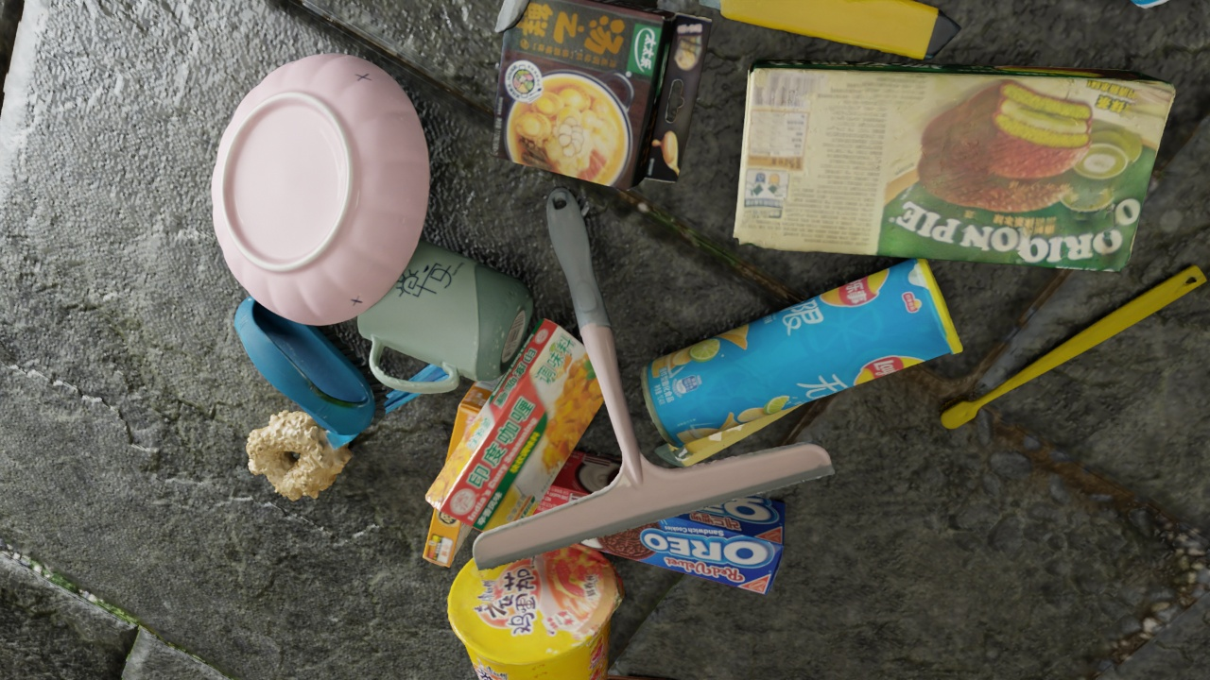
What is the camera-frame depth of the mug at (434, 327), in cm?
63.2
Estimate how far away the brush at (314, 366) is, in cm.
67.4
